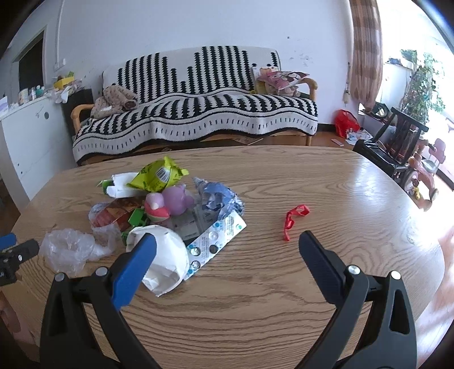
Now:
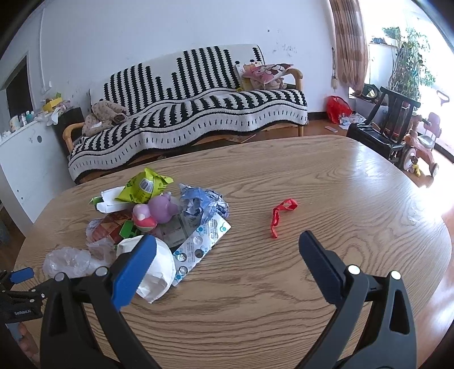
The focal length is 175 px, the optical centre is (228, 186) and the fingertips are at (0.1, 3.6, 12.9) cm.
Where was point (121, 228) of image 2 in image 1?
[130, 216]
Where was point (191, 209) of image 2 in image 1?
[212, 203]
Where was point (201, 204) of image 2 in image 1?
[223, 199]
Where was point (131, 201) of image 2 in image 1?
[143, 188]
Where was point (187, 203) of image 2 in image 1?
[208, 197]
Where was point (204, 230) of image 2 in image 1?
[220, 226]
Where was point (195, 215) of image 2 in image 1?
[215, 210]
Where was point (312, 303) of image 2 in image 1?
[319, 306]
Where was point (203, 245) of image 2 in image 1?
[218, 241]
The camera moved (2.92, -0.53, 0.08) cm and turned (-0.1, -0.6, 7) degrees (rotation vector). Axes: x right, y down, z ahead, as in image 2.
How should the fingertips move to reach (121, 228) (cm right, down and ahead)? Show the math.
Match in image 1: (130, 216)
Lens distortion: too large to triangulate
Depth ≈ 25.2 cm
Right of the camera ≈ -18.3 cm
Down from the camera ≈ 7.3 cm
From the fingertips = (right, down, depth) - fingertips = (-18.3, 7.3, 25.2) - (0.1, 3.6, 12.9) = (-18.4, 3.7, 12.3) cm
Is that point where the fingertips would close? no
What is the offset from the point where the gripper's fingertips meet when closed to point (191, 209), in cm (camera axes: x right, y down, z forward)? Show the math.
Match in image 1: (212, 203)
Lens distortion: small
Without the rotation = (212, 203) rotated by (0.1, 0.6, -7) degrees = (216, 204)
Shift in x = 216 - 191 = 25 px
Pixels from centre = 216 - 228 = -12 px
Depth = (focal length * move right - pixels from centre * move ahead) / shift = (175 * 2.92 - (-12) * 0.08) / 25 = (511 - (-0.96)) / 25 = 511.96 / 25 = 20.5 cm
Right of the camera = (x - centre x) * depth / focal length = (191 - 228) * 20.5 / 175 = -4.3 cm
Down from the camera = (y - centre y) * depth / focal length = (209 - 186) * 20.5 / 175 = 2.7 cm
From the fingertips = (right, down, depth) - fingertips = (-4.3, 2.7, 20.5) - (0.1, 3.6, 12.9) = (-4.4, -0.9, 7.6) cm
Is that point where the fingertips would close? no
